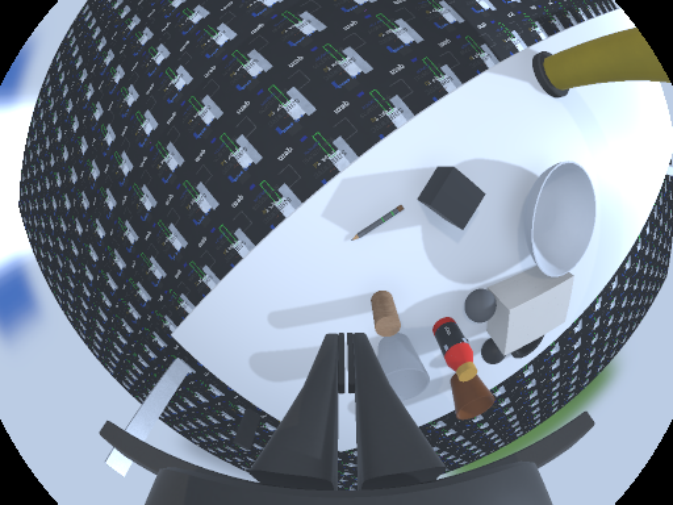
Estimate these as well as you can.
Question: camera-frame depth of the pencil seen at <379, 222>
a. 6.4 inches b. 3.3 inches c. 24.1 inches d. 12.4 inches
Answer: d. 12.4 inches

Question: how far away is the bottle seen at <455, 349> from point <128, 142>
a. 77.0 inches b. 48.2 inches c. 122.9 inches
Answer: a. 77.0 inches

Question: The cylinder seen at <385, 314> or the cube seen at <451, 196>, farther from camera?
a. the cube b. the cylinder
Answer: b. the cylinder

